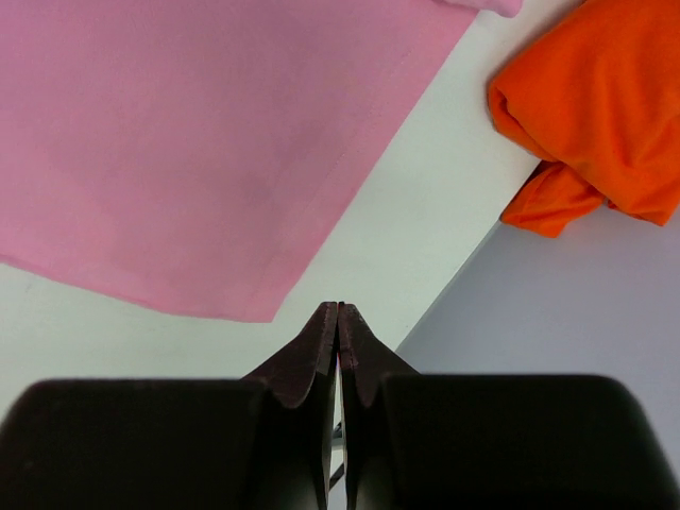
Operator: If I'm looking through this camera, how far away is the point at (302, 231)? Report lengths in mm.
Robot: Roughly 233 millimetres from the viewpoint.
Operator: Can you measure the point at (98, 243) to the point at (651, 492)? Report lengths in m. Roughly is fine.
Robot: approx 0.20 metres
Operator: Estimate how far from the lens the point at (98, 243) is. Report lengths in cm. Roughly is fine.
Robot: Approximately 18 centimetres.
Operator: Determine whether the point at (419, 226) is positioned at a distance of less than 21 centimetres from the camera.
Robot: no
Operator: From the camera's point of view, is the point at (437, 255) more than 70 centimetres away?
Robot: no
